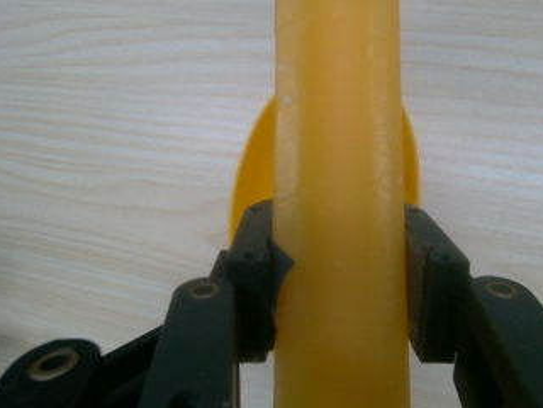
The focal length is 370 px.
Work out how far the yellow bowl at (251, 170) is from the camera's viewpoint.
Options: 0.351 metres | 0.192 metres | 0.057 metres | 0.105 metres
0.192 metres
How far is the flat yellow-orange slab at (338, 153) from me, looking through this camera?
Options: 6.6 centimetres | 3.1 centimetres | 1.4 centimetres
6.6 centimetres
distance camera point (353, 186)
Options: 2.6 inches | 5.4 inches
2.6 inches
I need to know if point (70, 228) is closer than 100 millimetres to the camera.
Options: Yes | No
No
